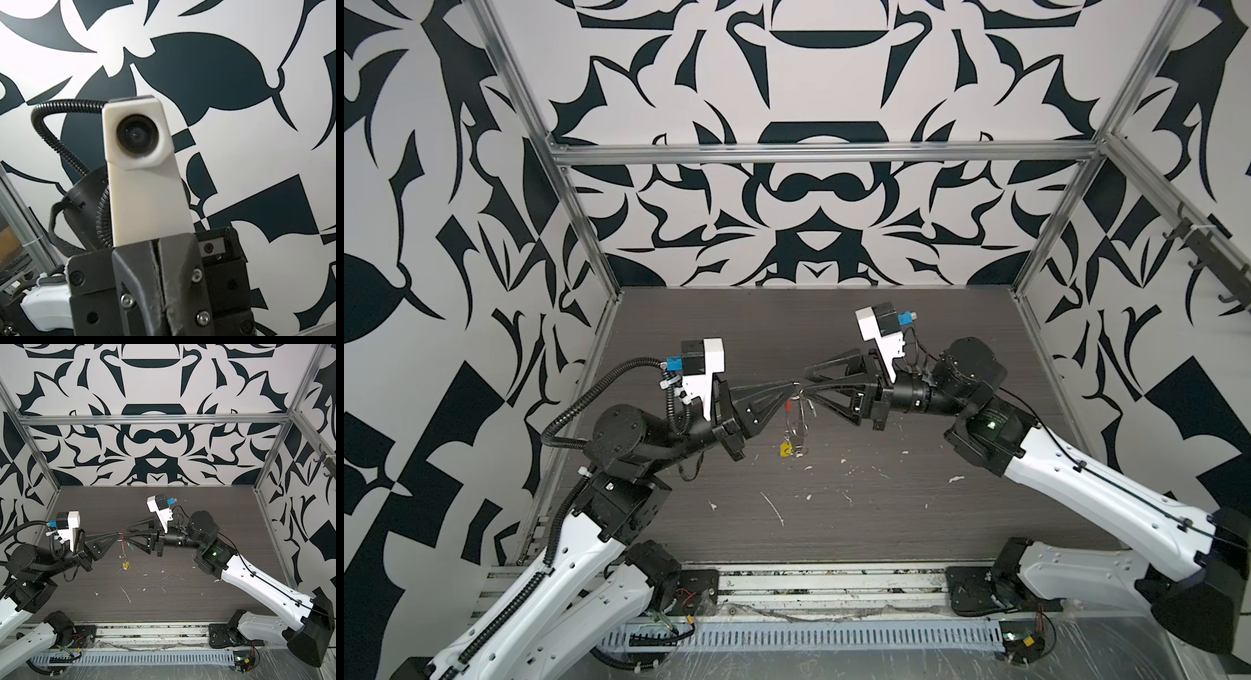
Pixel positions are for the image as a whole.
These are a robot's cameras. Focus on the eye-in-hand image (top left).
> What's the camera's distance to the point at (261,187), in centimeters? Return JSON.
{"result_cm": 64.2}
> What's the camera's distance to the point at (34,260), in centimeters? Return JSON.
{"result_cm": 71.9}
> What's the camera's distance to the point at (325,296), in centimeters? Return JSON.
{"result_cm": 66.8}
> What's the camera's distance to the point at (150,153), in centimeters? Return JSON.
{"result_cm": 17.5}
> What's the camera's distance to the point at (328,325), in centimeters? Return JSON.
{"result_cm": 59.5}
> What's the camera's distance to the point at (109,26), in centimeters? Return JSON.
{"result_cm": 62.6}
